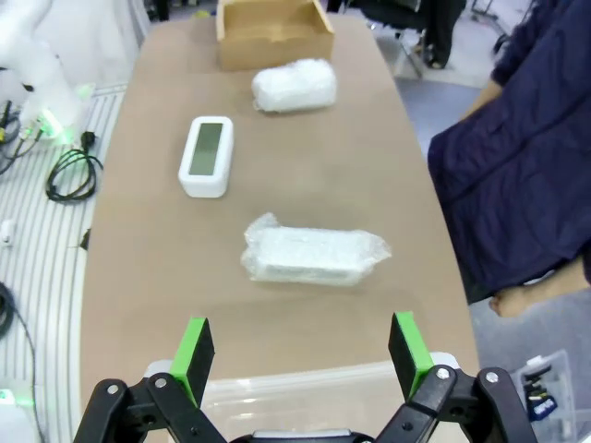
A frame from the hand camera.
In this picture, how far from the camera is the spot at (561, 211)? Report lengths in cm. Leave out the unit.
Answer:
41.4
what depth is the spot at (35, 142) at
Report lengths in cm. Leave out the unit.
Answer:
66.8
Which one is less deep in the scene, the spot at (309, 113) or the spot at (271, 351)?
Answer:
spot at (271, 351)
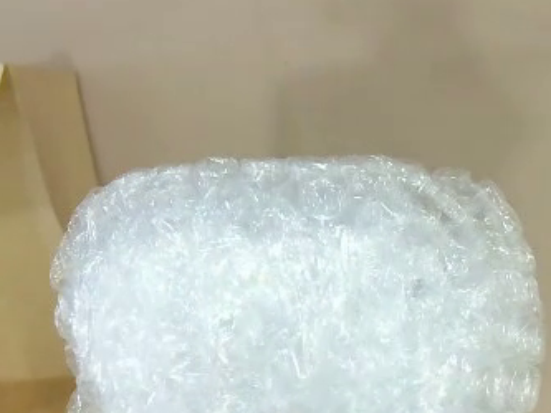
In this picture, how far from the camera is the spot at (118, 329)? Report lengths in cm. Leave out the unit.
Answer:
10.3
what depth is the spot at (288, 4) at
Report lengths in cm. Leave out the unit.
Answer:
38.0
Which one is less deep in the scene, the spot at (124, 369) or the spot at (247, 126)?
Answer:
spot at (124, 369)
